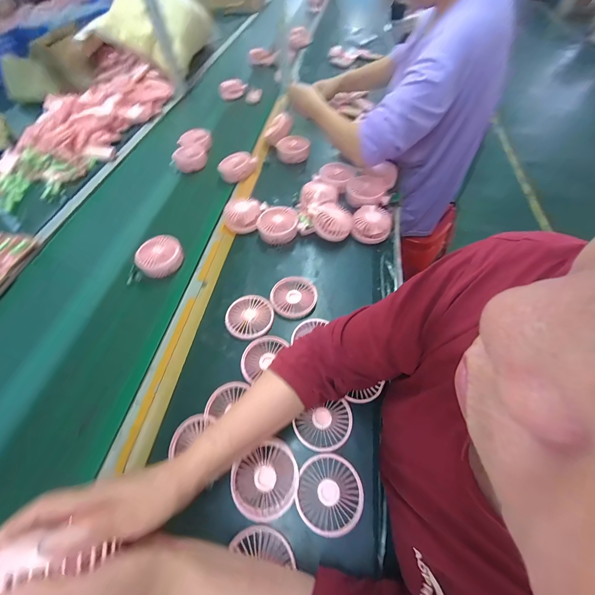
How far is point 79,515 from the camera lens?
232mm

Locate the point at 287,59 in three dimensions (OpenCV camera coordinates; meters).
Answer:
(-0.044, -1.049, 1.261)

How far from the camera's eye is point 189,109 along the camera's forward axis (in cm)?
106.5

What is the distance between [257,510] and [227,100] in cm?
131.9

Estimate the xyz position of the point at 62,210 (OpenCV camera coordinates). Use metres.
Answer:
(-0.602, -0.222, 0.730)

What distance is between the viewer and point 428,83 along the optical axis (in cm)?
55.0

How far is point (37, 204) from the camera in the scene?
75.1 cm

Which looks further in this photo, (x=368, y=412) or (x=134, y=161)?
(x=134, y=161)

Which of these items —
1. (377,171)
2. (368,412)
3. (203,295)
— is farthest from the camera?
(377,171)

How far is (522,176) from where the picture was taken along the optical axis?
6.877 ft

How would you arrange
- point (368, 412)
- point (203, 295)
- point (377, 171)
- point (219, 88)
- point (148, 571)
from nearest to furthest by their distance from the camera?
point (148, 571) < point (368, 412) < point (203, 295) < point (377, 171) < point (219, 88)

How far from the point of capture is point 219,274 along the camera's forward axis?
58.3 centimetres

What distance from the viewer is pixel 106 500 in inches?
9.56

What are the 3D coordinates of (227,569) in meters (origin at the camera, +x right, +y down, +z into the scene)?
(-0.065, 0.253, 0.266)

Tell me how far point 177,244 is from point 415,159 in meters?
0.635

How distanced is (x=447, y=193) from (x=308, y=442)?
79.1 cm

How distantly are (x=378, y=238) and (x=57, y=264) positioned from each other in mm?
717

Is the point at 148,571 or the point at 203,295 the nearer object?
the point at 148,571

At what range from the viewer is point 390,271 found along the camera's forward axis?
59.2 centimetres

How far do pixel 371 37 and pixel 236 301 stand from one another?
1.509m

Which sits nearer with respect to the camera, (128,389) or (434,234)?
(128,389)

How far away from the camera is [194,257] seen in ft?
2.403

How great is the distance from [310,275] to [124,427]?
41.4cm
